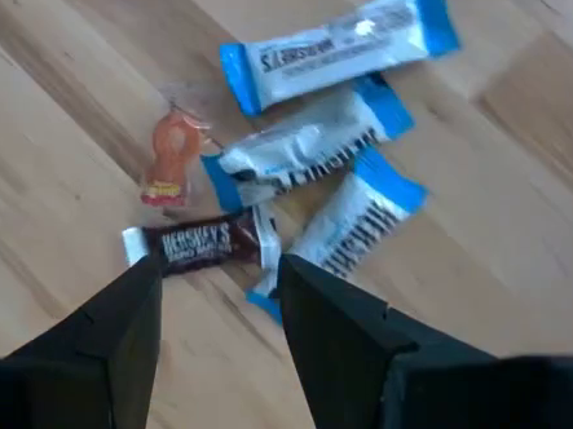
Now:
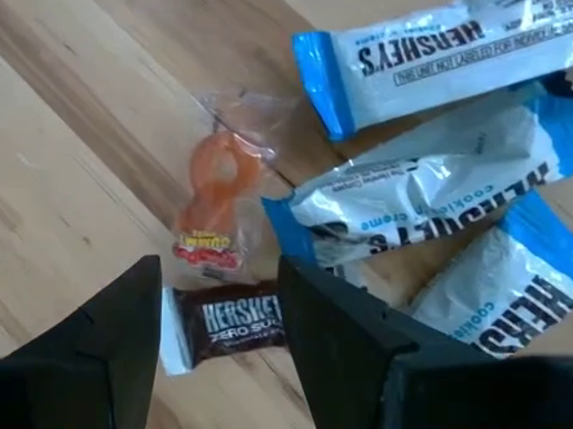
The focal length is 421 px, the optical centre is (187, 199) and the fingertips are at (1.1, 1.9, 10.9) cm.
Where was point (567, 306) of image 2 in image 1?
[393, 222]
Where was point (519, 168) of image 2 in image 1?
[357, 131]
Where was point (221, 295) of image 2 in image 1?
[175, 228]
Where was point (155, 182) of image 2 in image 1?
[128, 150]
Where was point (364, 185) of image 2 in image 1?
[266, 144]
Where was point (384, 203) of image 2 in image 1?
[279, 156]
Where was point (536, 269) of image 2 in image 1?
[373, 197]
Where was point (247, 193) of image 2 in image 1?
[192, 154]
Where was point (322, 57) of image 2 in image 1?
[239, 60]
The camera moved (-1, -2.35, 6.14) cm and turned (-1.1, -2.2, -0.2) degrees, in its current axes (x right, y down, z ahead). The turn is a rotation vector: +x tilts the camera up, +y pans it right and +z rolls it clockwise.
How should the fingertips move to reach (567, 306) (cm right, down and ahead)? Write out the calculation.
Match in image 1: (393, 222)
Lens distortion: small
With the camera's turn undone = (393, 222) rotated by (1.1, 2.2, 0.2) degrees = (413, 215)
Parallax in x = 413 - 567 = -154 px
Pixels from centre = 413 - 187 = 226 px
Depth = (focal length · move right - pixels from centre · move ahead) / parallax = (421 · (-1) - 226 · 6.14) / (-154) = (-421 - 1387.64) / (-154) = -1808.64 / (-154) = 11.7 cm
Right of the camera = (x - centre x) · depth / focal length = (567 - 187) · 11.7 / 421 = 10.6 cm
Down from the camera = (y - centre y) · depth / focal length = (306 - 199) · 11.7 / 421 = 3.0 cm
From the fingertips = (right, down, depth) - fingertips = (10.6, 3.0, 11.7) - (1.1, 1.9, 10.9) = (9.5, 1.1, 0.8) cm
If I closed now, would that point be between the fingertips? no
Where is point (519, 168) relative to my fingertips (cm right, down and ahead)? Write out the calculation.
Match in image 1: (357, 131)
Lens distortion: small
With the camera's turn undone = (357, 131) rotated by (1.1, 2.2, 0.2) degrees = (377, 122)
Parallax in x = 377 - 519 = -142 px
Pixels from centre = 377 - 187 = 190 px
Depth = (focal length · move right - pixels from centre · move ahead) / parallax = (421 · (-1) - 190 · 6.14) / (-142) = (-421 - 1166.6) / (-142) = -1587.6 / (-142) = 11.2 cm
Right of the camera = (x - centre x) · depth / focal length = (519 - 187) · 11.2 / 421 = 8.8 cm
Down from the camera = (y - centre y) · depth / focal length = (168 - 199) · 11.2 / 421 = -0.8 cm
From the fingertips = (right, down, depth) - fingertips = (8.8, -0.8, 11.2) - (1.1, 1.9, 10.9) = (7.7, -2.7, 0.3) cm
If I closed now, would that point be between the fingertips? no
